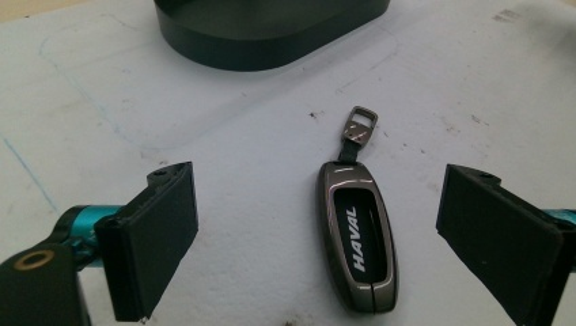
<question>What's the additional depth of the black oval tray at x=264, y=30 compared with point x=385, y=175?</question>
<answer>8.5 cm.</answer>
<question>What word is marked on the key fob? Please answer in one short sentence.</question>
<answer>The key fob is marked with the word HAVAL.</answer>
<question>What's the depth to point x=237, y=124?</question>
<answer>21.6 cm.</answer>
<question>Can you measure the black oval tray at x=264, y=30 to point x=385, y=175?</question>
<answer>18.8 cm.</answer>
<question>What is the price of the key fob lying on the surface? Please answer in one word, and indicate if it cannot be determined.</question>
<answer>Unknown</answer>
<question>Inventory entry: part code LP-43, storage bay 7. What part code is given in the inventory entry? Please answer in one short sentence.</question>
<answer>The part code given is LP-43.</answer>
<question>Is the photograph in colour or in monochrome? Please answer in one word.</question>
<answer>Colour</answer>
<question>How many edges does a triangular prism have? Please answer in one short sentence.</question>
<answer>A triangular prism has nine edges.</answer>
